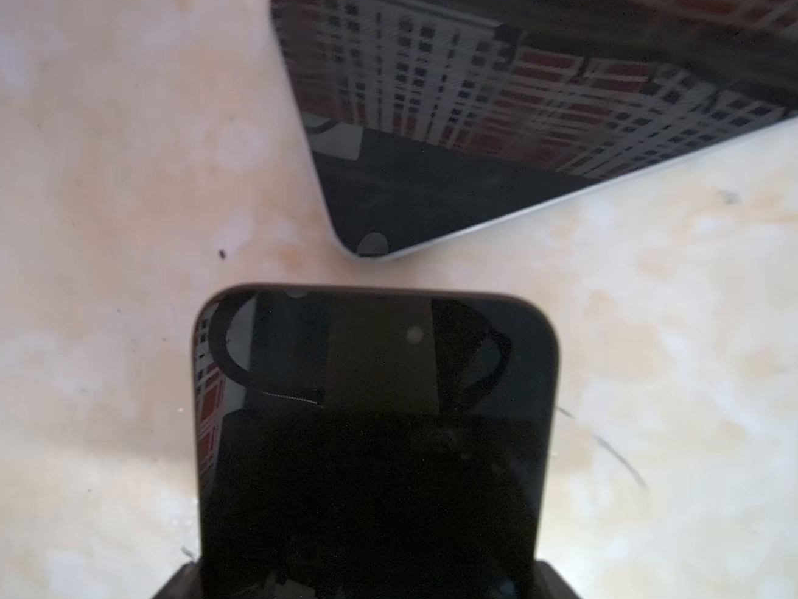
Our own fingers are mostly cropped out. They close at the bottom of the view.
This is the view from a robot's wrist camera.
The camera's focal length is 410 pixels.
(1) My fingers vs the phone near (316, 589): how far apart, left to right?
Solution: left: 9 mm
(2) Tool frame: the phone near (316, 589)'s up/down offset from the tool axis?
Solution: up: 7 mm
